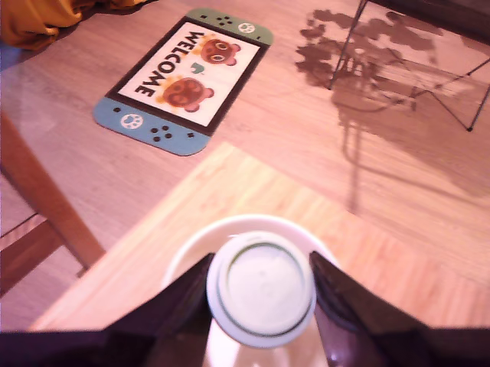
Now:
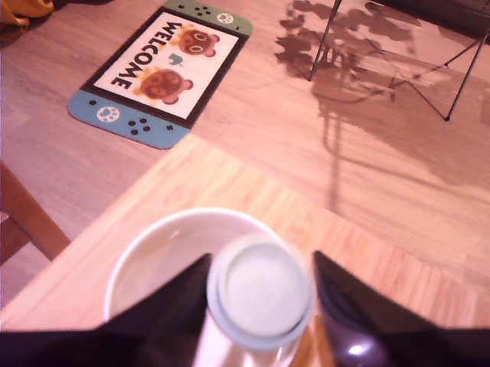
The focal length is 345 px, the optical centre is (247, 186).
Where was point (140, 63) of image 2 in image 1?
[163, 71]
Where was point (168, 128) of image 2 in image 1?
[189, 135]
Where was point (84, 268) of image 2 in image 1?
[126, 270]
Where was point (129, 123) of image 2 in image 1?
[151, 130]
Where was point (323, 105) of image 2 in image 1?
[343, 113]
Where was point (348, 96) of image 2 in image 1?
[369, 105]
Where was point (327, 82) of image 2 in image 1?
[347, 91]
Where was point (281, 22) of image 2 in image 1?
[301, 32]
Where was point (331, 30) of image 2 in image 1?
[351, 40]
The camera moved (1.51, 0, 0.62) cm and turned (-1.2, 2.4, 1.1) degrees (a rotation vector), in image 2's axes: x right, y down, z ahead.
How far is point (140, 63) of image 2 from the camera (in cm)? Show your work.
Match in image 1: (163, 71)
Lens distortion: small
Corrected for the turn = (163, 71) rotated by (1.2, -2.4, -1.1) degrees = (145, 63)
Shift in x = 145 - 140 = 5 px, too small to triangulate
Estimated depth ≈ 138.1 cm
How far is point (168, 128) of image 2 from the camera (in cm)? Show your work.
Match in image 1: (189, 135)
Lens distortion: small
Corrected for the turn = (189, 135) rotated by (1.2, -2.4, -1.1) degrees = (173, 128)
Shift in x = 173 - 168 = 5 px, too small to triangulate
Estimated depth ≈ 122.1 cm
